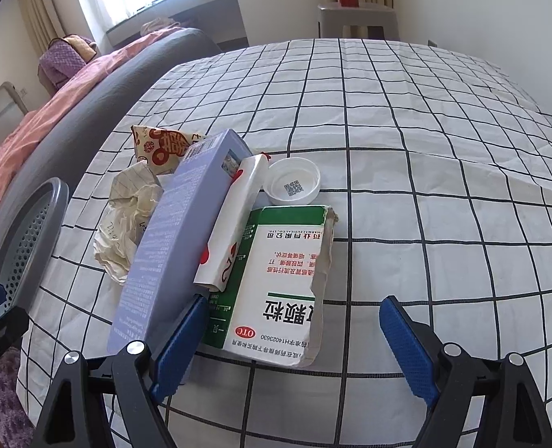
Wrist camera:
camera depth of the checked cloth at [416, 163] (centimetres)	16.4
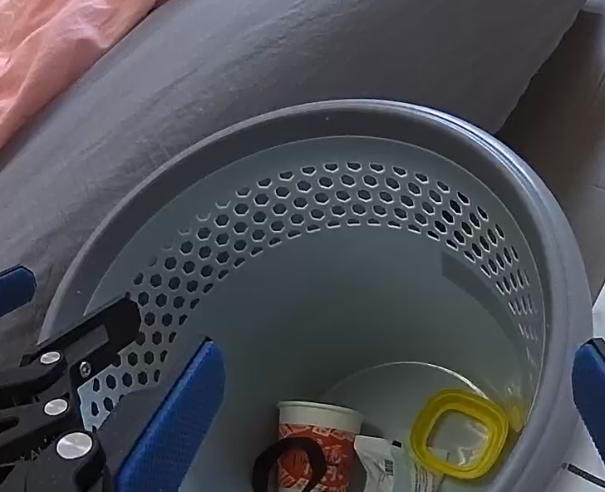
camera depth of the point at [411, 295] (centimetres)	36.1
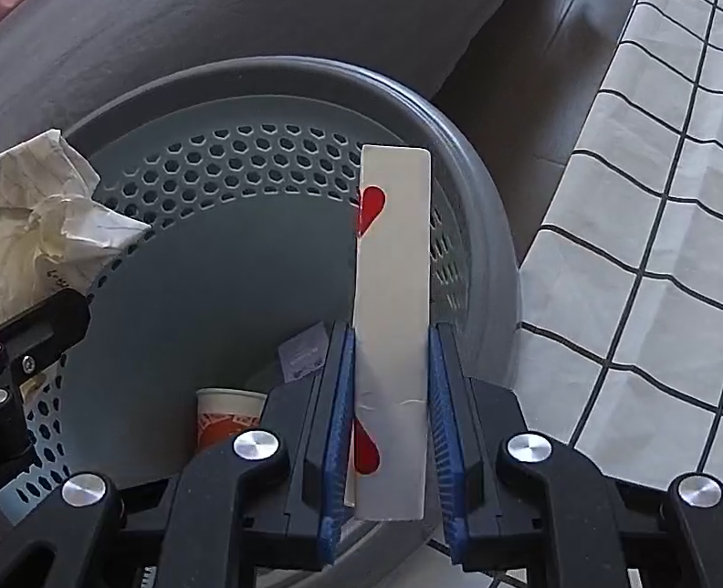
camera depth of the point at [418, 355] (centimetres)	11.8
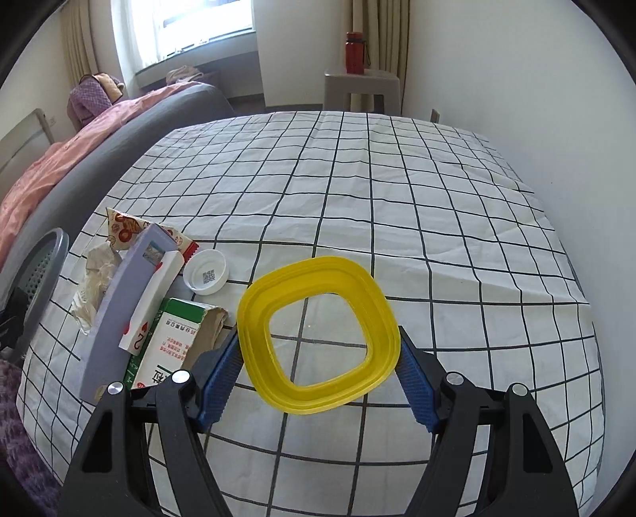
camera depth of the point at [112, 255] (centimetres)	17.0
